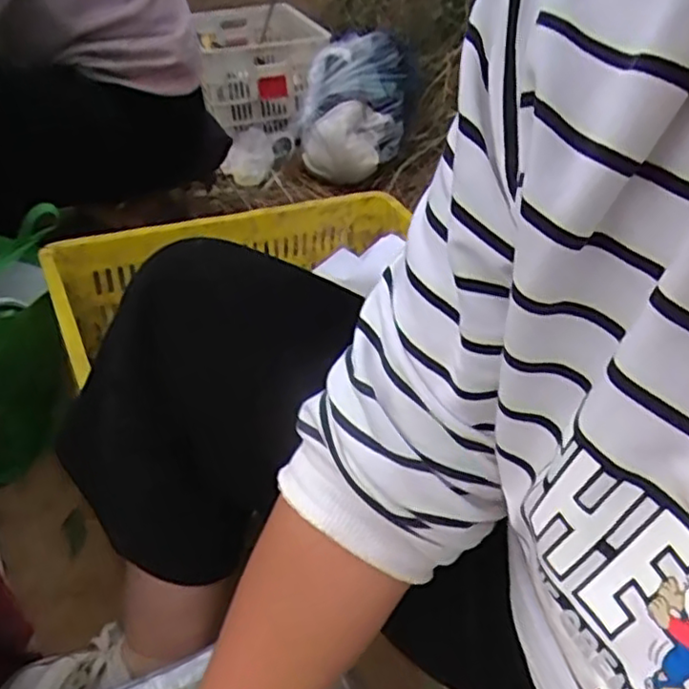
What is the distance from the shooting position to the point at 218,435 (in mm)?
492

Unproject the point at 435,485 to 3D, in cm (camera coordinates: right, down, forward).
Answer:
(4.0, 6.2, 29.5)

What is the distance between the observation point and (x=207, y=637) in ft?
1.921

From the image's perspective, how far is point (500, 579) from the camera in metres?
0.374

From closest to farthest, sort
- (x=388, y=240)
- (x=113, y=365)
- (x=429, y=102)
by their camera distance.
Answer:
(x=113, y=365), (x=388, y=240), (x=429, y=102)

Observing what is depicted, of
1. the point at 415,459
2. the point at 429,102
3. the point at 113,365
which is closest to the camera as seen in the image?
the point at 415,459

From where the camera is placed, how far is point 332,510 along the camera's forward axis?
320 mm

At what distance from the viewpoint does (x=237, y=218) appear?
945mm

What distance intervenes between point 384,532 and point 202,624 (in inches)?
13.20

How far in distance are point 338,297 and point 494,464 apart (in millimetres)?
263

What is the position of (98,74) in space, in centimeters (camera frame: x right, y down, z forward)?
(-45.0, -49.3, 121.5)

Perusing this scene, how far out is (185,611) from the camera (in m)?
0.576

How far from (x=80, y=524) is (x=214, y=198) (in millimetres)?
828

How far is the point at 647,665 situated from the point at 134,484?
1.198ft

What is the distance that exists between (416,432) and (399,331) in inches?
1.78

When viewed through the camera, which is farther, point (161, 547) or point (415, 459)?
point (161, 547)

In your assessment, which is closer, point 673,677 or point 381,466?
point 673,677

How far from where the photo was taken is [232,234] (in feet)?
3.041

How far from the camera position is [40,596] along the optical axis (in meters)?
0.792

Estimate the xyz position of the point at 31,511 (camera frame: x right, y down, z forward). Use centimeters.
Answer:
(-42.6, 22.8, 90.5)

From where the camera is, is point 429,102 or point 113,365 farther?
point 429,102

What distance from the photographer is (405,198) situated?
152.9 cm

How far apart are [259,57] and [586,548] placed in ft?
5.661
